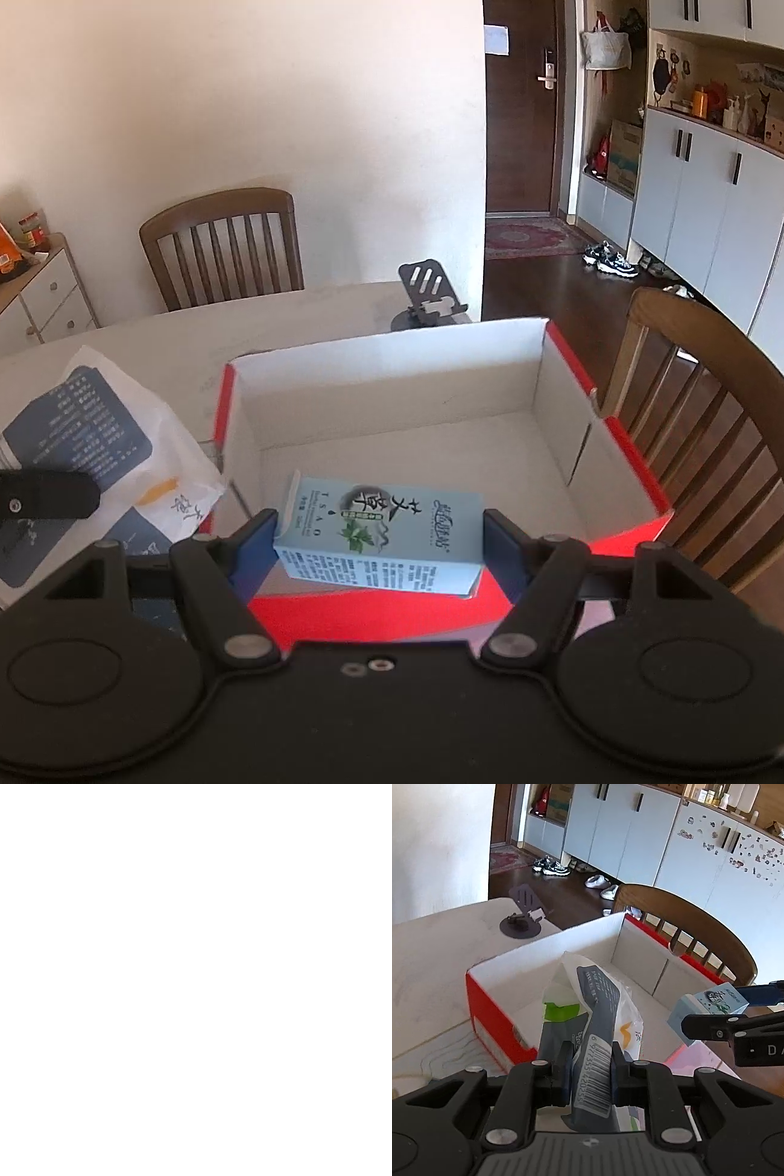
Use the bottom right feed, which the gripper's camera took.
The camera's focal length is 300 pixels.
depth of the crinkled white-and-navy plastic packet at (593,1006)
1. 134 mm 2. 86 mm
1.
depth of the spot at (518,847)
1. 1935 mm 2. 2968 mm
2.
depth of the spot at (550,1039)
1. 134 mm 2. 58 mm 3. 38 mm 4. 88 mm
1.
depth of the spot at (439,939)
1. 263 mm 2. 505 mm
2.
depth of the spot at (429,1097)
1. 436 mm 2. 74 mm 3. 242 mm 4. 134 mm
2.
depth of the spot at (416,895)
1. 2342 mm 2. 4954 mm 3. 1107 mm 4. 10477 mm
3.
Using depth, how far is the spot at (416,895) from the crinkled white-and-navy plastic packet at (593,1006)?
1. 1284 mm 2. 874 mm 3. 404 mm 4. 594 mm
1.
